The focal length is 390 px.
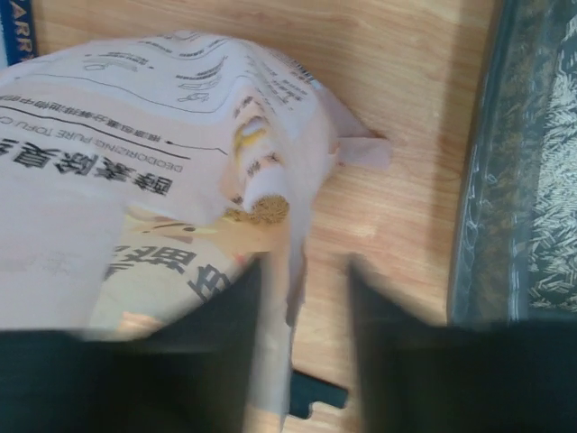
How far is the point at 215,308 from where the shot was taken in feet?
0.30

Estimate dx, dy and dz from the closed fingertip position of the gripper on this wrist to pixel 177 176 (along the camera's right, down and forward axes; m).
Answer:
(-0.042, -0.032, -0.002)

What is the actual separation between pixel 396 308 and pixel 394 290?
285 mm

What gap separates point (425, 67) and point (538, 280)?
21.0 centimetres

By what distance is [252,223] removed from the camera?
138 millimetres

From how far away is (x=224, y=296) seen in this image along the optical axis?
100mm

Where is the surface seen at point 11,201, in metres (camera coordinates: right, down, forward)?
(-0.083, -0.004, 0.119)

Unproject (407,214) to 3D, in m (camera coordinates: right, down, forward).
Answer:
(0.103, -0.002, 0.331)

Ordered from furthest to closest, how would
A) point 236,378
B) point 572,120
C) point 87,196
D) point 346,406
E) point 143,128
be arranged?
point 346,406
point 572,120
point 143,128
point 87,196
point 236,378

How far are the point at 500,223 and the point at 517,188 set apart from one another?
25mm

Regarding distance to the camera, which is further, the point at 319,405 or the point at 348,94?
the point at 319,405

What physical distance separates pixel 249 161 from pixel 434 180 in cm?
22.4

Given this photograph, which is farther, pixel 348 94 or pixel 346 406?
pixel 346 406

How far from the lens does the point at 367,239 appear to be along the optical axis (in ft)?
1.13

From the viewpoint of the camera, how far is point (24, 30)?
12.17 inches

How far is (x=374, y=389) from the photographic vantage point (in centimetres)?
7.8

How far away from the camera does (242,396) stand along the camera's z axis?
0.10 metres

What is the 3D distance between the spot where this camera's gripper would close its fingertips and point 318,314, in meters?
0.25

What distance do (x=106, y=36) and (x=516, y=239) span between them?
13.24 inches

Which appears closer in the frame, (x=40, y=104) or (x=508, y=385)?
(x=508, y=385)

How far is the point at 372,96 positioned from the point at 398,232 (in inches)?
4.68

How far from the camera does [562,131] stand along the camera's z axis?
0.28m

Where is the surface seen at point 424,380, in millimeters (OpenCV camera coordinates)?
(17, 21, 49)

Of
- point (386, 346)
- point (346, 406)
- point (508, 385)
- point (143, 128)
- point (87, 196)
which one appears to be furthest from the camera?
point (346, 406)

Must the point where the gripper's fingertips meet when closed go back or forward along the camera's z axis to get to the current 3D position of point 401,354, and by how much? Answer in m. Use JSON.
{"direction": "back", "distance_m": 0.094}

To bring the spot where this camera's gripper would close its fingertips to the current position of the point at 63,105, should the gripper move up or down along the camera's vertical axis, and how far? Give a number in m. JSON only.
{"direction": "up", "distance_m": 0.060}

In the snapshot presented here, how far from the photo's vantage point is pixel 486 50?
0.23 m
